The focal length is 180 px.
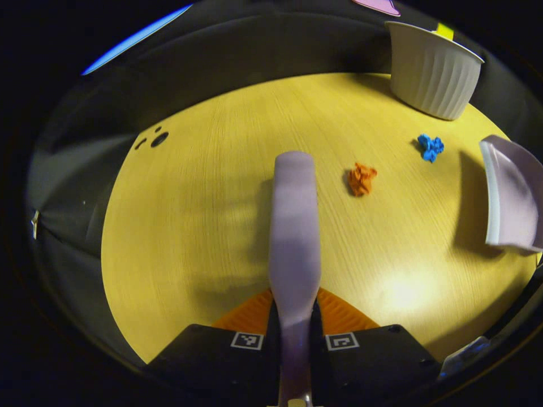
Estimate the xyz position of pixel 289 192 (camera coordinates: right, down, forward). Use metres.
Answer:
(0.014, -0.010, 0.139)

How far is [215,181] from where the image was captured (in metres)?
0.256

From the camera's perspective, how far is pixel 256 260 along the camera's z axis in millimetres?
190

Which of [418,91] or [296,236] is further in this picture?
[418,91]

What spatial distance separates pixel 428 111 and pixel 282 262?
0.448m

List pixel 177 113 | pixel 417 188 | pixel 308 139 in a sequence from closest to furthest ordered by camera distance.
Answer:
pixel 417 188 < pixel 308 139 < pixel 177 113

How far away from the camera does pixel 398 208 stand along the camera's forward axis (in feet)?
0.595

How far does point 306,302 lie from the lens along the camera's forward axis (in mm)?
96

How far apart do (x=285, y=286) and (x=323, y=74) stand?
55.8cm

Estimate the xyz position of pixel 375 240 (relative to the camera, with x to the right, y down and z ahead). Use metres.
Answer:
(0.114, 0.047, 0.172)

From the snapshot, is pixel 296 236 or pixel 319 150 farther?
pixel 319 150

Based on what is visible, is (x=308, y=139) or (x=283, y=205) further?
(x=308, y=139)

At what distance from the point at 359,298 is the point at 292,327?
10.0 cm

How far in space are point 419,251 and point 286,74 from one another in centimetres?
51.7

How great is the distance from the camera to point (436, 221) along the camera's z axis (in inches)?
6.28

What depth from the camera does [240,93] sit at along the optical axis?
38.4cm

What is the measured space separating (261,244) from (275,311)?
10.3 cm

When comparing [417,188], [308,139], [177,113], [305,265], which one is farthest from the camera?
[177,113]

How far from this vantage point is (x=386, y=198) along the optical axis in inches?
7.53

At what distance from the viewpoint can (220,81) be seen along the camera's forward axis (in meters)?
0.345

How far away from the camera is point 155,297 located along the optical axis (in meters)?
0.191

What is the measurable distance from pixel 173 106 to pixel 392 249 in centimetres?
59.7

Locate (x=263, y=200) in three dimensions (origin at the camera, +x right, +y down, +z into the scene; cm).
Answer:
(-1.0, -0.4, 22.4)
